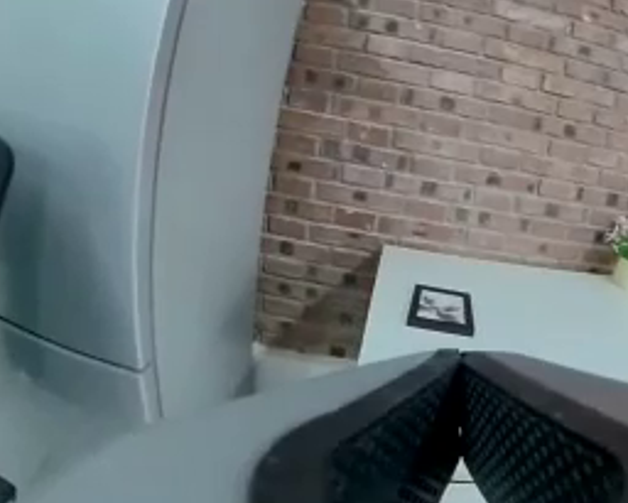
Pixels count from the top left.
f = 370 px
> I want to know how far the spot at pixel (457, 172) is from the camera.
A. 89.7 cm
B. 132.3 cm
A.
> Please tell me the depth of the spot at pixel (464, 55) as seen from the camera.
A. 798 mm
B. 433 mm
A.
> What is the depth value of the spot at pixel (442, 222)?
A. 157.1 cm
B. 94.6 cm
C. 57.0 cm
B.
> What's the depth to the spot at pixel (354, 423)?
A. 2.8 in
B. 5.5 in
A.
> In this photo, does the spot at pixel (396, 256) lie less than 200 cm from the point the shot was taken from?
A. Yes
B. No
A.
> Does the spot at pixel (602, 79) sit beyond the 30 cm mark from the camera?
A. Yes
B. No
A.
